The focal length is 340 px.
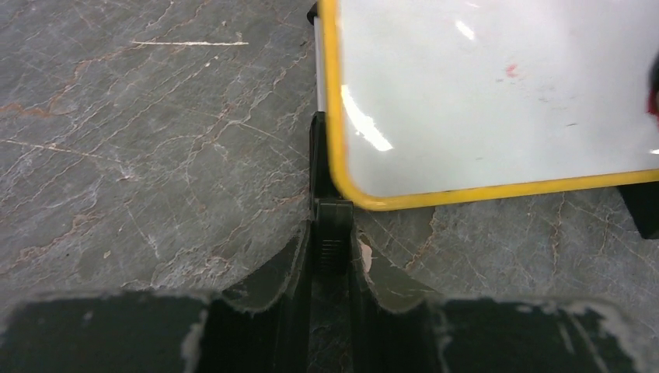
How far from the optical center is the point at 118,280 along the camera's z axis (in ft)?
0.468

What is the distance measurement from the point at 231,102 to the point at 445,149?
4.60 inches

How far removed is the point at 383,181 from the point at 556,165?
0.236 feet

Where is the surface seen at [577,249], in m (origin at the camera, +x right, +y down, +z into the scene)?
(0.115, 0.029, 0.158)

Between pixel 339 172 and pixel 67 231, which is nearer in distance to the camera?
pixel 339 172

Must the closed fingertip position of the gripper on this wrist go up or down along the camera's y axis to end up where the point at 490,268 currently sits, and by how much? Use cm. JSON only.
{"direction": "down", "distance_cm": 1.8}

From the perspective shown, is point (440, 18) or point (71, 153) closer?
point (440, 18)

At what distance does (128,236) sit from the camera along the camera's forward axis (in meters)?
0.150

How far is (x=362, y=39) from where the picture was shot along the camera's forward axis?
0.120 meters

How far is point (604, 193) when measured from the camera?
0.562ft

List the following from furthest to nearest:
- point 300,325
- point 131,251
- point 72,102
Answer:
point 72,102 → point 131,251 → point 300,325

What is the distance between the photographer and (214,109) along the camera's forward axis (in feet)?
0.596

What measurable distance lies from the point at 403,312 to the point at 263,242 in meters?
0.118

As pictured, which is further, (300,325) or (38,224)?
(38,224)

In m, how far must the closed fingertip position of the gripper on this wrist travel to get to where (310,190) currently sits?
0.020

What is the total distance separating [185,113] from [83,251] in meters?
0.082

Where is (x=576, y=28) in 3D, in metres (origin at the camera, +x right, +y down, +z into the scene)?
(0.097, -0.064, 0.134)

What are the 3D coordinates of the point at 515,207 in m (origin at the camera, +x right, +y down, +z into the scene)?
(0.089, 0.010, 0.165)

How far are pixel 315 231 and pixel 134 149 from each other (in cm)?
10.9

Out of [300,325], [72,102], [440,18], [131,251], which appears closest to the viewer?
[300,325]

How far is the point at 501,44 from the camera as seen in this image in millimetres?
129

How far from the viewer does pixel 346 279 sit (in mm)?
146

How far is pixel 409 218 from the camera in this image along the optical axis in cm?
16.1

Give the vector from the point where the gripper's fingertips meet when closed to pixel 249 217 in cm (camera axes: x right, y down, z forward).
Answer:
(-3.8, -0.5, 0.8)

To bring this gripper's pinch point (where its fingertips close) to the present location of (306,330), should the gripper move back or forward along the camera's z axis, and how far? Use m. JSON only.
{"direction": "back", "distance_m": 0.042}

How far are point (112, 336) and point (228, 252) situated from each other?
122mm

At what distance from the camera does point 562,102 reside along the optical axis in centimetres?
13.5
